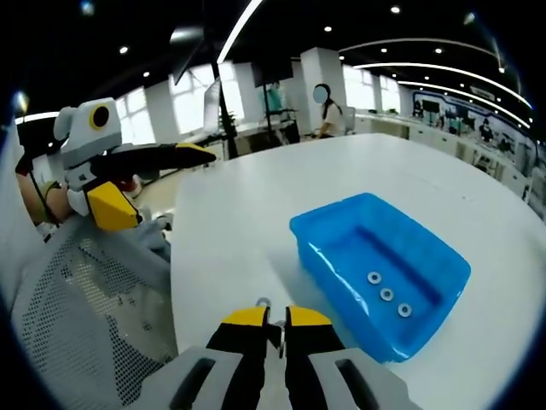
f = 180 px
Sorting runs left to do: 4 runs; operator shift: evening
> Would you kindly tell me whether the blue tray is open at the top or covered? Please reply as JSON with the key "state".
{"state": "open"}
> in the picture how much farther away the container at [384, 283] is than the point at [353, 301]
4.6 centimetres
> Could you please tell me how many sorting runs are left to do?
There are 4 runs left to do.
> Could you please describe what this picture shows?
A gripper with yellow and black fingers is over a white table beside a blue tray holding small rings, with another gripper to the left and an office in the background.
